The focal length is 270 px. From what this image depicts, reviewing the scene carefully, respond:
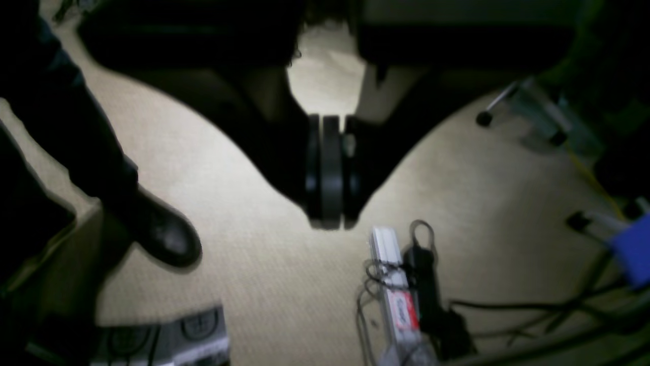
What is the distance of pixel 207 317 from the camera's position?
0.549 m

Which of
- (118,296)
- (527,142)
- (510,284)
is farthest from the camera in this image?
(527,142)

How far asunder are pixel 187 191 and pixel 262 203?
209mm

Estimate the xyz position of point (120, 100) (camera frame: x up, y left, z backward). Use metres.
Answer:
(0.281, 0.696, -0.933)

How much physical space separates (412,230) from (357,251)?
20.1cm

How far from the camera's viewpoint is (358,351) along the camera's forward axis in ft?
1.975

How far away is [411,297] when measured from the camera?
647 millimetres

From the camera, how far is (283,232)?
74.4 centimetres

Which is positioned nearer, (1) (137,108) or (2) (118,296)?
(2) (118,296)

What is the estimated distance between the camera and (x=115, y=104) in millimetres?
915

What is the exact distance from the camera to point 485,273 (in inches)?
30.98

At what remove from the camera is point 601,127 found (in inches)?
57.32

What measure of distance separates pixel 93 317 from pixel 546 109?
1824mm

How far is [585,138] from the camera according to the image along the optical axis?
4.589 feet

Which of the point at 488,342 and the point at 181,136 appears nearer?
the point at 488,342

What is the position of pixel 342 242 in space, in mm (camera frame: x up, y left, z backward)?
(-168, -48, -758)

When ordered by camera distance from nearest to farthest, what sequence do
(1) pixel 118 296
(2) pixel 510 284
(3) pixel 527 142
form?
(1) pixel 118 296 < (2) pixel 510 284 < (3) pixel 527 142

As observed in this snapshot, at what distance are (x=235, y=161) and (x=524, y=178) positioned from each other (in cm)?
110.7

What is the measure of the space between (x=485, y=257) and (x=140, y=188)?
100.9cm

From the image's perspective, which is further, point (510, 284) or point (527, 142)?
point (527, 142)

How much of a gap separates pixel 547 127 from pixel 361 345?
1364mm

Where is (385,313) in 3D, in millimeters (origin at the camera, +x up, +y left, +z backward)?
(-308, -142, -642)

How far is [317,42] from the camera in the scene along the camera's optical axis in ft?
5.032
